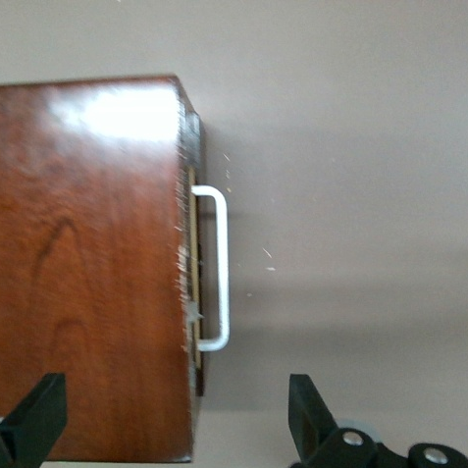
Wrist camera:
is the handle on the gripper's right side
yes

How far forward must the end effector still travel before its fingertips draw level with the handle (centimeters)?
21.6

